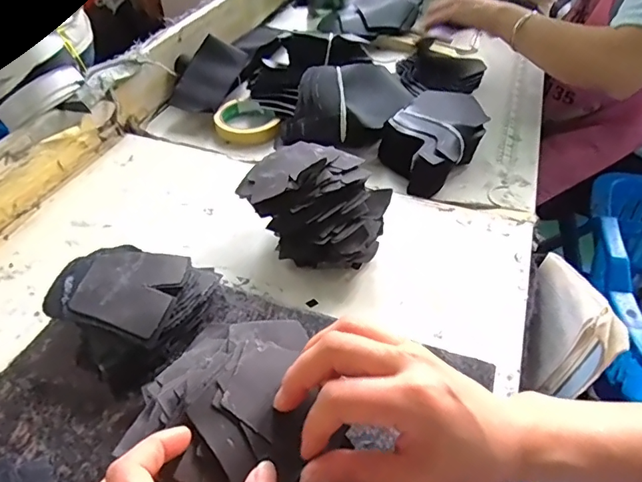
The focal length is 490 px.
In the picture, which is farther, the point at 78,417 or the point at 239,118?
the point at 239,118

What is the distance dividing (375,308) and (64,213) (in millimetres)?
358

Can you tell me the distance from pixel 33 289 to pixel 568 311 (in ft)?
1.66

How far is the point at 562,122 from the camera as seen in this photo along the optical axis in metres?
0.87

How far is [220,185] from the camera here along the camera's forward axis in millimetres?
584

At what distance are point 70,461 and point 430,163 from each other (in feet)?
1.45

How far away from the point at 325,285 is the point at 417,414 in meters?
0.24

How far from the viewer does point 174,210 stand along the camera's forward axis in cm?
55.8

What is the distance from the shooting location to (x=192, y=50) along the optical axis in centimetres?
76.6

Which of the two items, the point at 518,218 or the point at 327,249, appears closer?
the point at 327,249

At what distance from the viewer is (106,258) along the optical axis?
0.40m

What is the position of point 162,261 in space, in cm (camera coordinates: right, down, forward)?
(-13.0, 1.7, 40.3)

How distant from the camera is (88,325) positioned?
36.5 cm

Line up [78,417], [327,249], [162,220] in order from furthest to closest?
[162,220]
[327,249]
[78,417]

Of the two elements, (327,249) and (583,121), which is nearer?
(327,249)

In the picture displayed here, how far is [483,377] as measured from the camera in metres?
0.38

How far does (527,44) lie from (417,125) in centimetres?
23.4

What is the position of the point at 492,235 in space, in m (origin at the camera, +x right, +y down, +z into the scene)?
(0.184, -0.006, 0.528)

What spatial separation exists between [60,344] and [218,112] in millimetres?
403

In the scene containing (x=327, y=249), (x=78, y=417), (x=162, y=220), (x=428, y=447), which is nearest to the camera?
(x=428, y=447)

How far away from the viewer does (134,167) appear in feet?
2.00

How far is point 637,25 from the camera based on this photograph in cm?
60.4

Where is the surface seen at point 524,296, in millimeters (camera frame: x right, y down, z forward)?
(193, 53, 467)
